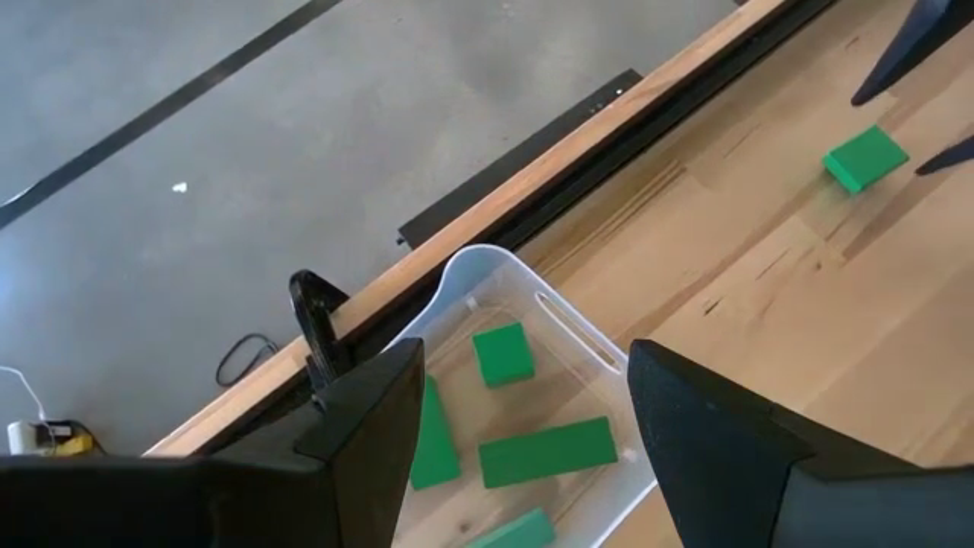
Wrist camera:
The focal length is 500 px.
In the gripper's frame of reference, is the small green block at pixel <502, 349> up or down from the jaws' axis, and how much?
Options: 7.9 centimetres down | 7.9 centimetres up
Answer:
7.9 centimetres down
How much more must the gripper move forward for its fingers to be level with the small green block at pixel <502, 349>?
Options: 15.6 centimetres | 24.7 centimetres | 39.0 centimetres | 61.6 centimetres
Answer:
15.6 centimetres
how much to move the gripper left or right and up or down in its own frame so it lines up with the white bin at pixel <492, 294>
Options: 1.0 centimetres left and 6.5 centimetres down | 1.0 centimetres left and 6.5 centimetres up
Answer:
1.0 centimetres left and 6.5 centimetres down
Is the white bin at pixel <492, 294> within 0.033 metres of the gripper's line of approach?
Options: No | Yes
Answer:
No
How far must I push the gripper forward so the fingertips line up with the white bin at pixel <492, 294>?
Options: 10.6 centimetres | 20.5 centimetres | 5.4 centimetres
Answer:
20.5 centimetres
